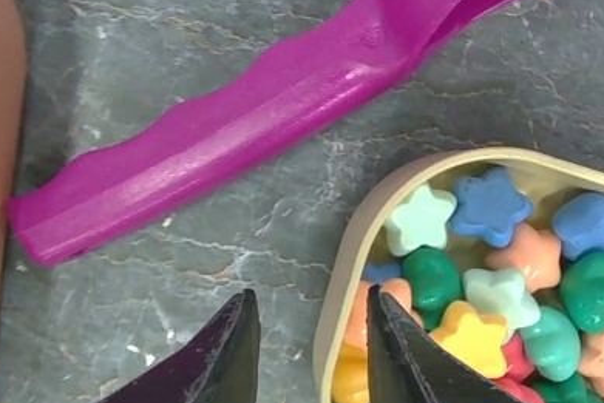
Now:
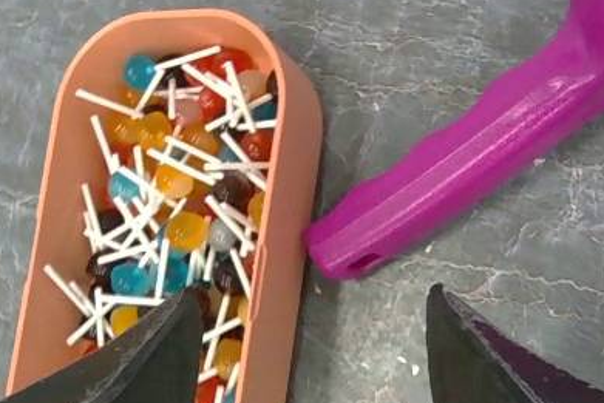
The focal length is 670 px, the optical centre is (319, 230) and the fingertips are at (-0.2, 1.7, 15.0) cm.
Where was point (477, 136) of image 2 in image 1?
[248, 115]
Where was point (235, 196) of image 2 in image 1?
out of view
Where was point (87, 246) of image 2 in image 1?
out of view
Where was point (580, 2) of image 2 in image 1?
out of view
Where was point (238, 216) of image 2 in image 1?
out of view
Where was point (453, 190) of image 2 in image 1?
[214, 177]
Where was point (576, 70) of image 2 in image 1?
[369, 57]
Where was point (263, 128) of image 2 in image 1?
out of view
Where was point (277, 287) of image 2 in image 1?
out of view
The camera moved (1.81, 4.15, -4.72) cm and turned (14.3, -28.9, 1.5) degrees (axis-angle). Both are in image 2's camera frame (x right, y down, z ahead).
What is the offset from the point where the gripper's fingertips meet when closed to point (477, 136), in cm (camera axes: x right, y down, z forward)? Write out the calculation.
In image 1: (248, 115)
Lens distortion: small
Corrected for the turn = (248, 115) rotated by (-14.3, 28.9, -1.5) degrees = (601, 282)
Parallax in y = 282 - 136 = 146 px
Pixels from centre = 282 - 230 = 52 px
Depth = (focal length * move down - pixels from centre * move ahead) / parallax = (670 * 4.15 - 52 * (-4.72)) / 146 = (2780.5 - (-245.44)) / 146 = 3025.94 / 146 = 20.7 cm
Right of the camera = (x - centre x) * depth / focal length = (477 - 319) * 20.7 / 670 = 4.9 cm
Down from the camera = (y - centre y) * depth / focal length = (136 - 230) * 20.7 / 670 = -2.9 cm
From the fingertips = (right, down, depth) - fingertips = (4.9, -2.9, 20.7) - (-0.2, 1.7, 15.0) = (5.1, -4.6, 5.7) cm
Between the fingers? no
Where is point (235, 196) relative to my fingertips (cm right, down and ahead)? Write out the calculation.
In image 1: out of view, so can't triangulate
Depth by eye: about 24.2 cm
Right of the camera = (x - centre x) * depth / focal length = (235 - 319) * 24.2 / 670 = -3.0 cm
Down from the camera = (y - centre y) * depth / focal length = (196 - 230) * 24.2 / 670 = -1.2 cm
From the fingertips = (right, down, depth) - fingertips = (-3.0, -1.2, 24.2) - (-0.2, 1.7, 15.0) = (-2.8, -2.9, 9.2) cm
Between the fingers? no
